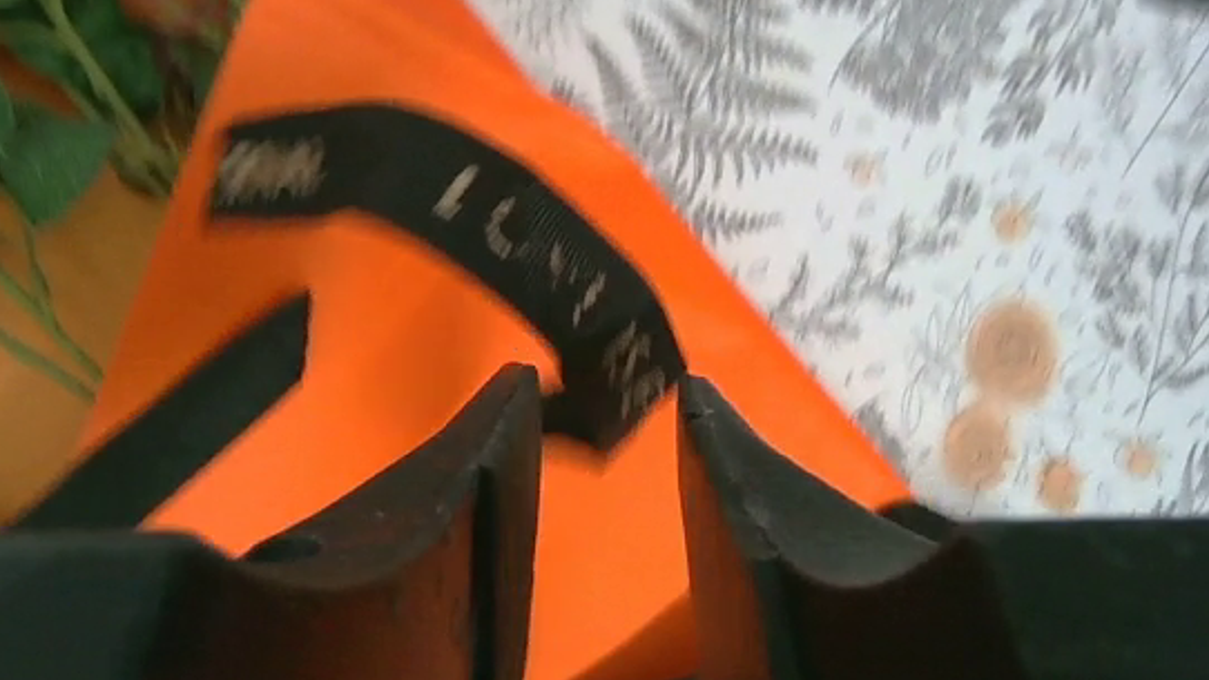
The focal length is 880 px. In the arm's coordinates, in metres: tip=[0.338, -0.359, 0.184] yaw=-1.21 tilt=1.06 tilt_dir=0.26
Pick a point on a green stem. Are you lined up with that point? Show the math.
Green stem: at (30, 355)
Going straight down, the gripper lands at: (528, 415)
Gap right in the image ≈ -0.150 m
Gap up in the image ≈ 0.015 m
Image right, in the arm's axes = (cos(yaw), sin(yaw)) = (cos(-1.21), sin(-1.21)) = (0.353, -0.936)
Image up, in the arm's axes = (-sin(yaw), cos(yaw)) = (0.936, 0.353)
Move = gap right × image right + gap up × image up = -0.150 × (0.353, -0.936) + 0.015 × (0.936, 0.353) = (-0.039, 0.146) m
New position = tip + move = (0.338, -0.359) + (-0.039, 0.146) = (0.299, -0.213) m
Length of the move = √((-0.039)² + 0.146²) = 0.151 m
Lined up (within 0.02 m)? 0.151 ≥ 0.02, so no
